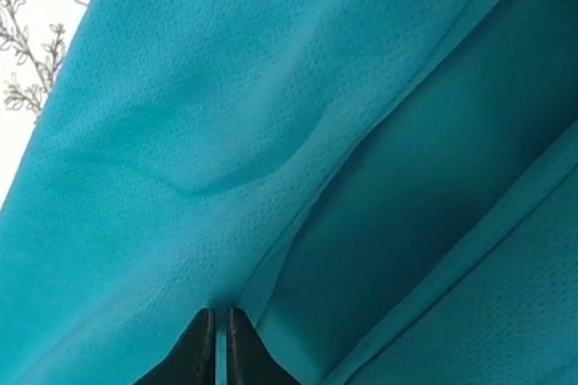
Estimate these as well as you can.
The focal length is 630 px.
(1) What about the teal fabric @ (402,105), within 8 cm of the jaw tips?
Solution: yep
